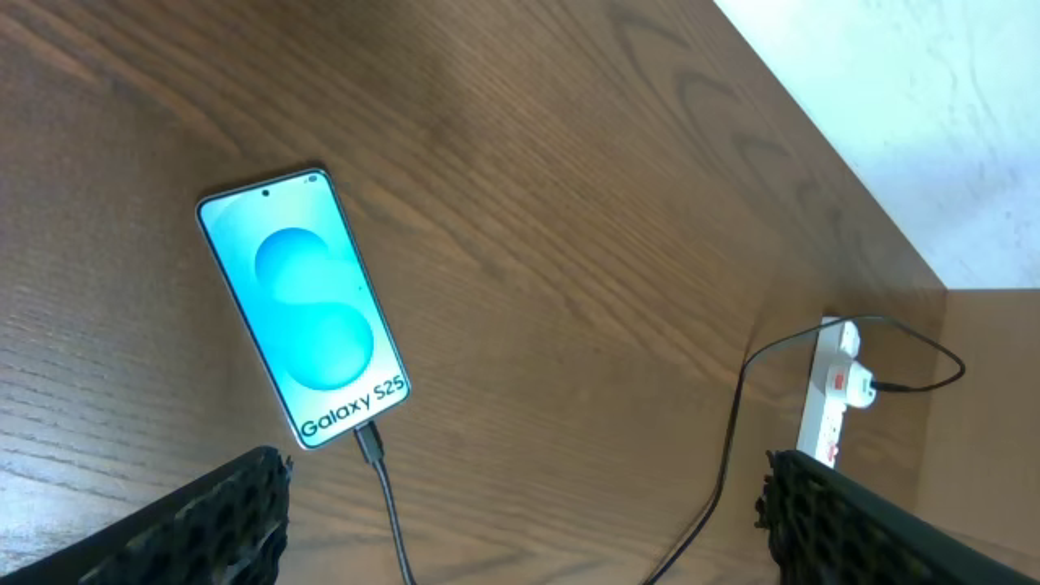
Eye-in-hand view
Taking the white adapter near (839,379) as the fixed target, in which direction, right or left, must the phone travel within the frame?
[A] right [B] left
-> [A]
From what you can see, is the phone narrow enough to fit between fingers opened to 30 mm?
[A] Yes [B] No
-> [B]
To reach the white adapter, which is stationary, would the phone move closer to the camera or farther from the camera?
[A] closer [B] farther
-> [B]
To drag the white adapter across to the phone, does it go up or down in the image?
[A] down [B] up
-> [B]
